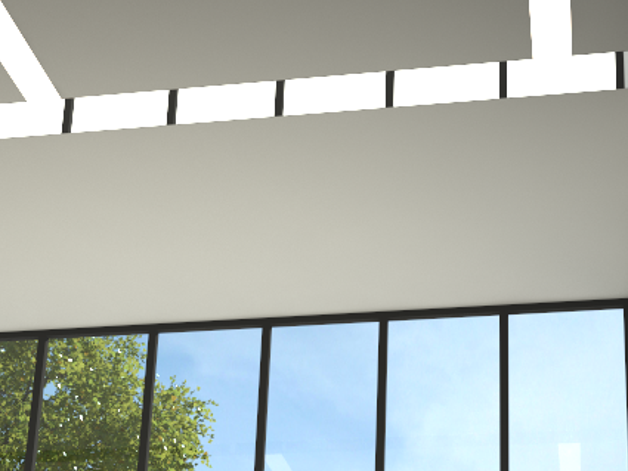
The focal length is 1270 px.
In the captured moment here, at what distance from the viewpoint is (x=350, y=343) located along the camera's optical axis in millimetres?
9332

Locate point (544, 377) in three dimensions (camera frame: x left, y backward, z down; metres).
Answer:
(-1.60, -8.88, 0.96)

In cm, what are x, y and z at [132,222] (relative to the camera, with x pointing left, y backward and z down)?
(116, -853, -7)

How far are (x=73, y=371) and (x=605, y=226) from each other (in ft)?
13.3

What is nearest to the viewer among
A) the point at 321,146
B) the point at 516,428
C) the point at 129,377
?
the point at 321,146

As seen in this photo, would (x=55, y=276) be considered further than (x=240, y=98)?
Yes

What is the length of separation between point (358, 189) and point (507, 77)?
52.5 inches

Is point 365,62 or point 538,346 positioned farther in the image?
point 538,346

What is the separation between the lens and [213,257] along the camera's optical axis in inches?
349

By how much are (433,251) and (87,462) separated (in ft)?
9.64

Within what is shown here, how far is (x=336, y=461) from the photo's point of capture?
8.87 meters

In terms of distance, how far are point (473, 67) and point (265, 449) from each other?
129 inches

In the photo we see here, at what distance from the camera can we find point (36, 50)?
716 centimetres

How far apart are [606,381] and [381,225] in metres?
1.93

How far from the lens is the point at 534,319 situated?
30.0 ft

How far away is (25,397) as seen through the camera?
31.7ft

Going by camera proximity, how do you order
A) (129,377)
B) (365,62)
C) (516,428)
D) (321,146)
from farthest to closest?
(129,377)
(516,428)
(321,146)
(365,62)

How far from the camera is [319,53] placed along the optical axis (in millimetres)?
7048

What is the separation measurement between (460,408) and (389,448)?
0.57 metres

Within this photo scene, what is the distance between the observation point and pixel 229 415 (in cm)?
923

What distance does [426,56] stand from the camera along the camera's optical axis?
7018mm

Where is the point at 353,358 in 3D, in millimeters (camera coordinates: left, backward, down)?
(-283, -9261, 862)

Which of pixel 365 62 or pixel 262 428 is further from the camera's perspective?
pixel 262 428
